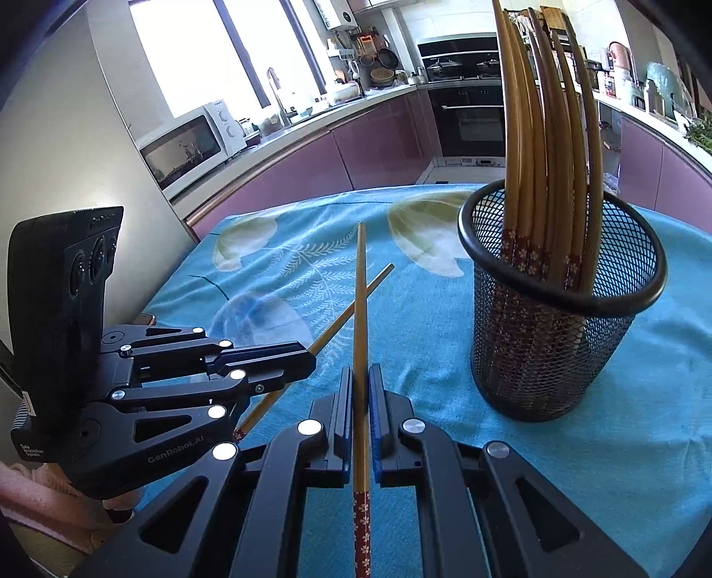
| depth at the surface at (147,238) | 16.3 inches |
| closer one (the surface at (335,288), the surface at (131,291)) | the surface at (335,288) |
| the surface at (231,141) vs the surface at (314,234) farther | the surface at (231,141) |
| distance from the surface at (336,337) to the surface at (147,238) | 18.8 inches |
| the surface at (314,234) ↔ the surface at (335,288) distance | 3.8 inches |
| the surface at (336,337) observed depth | 8.2 inches |
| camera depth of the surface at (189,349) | 5.3 inches |
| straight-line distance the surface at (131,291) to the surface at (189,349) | 17.1 inches |
